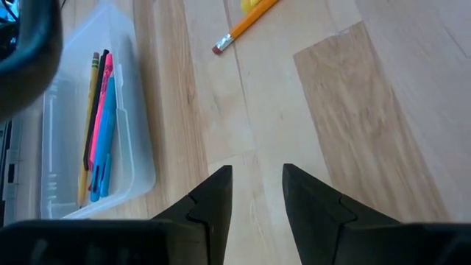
In image terms, is the silver ferrule left of the end effector? Answer yes or no.
Yes.
Determine how far the end effector tips are from the orange pencil. Report lengths in centimeters. No need to be exact.
13 cm.
The pink pen — how far ahead of the fingertips along the approach axis, in centimeters? No need to be exact.
14 cm.
How far forward, along the gripper's axis, is the silver ferrule from the tips of the jaws, in centimeters? No need to be exact.
11 cm.
how much left or right till im lined up with the pink pen
Report lengths in centimeters. No need to be exact.
17 cm to the left.
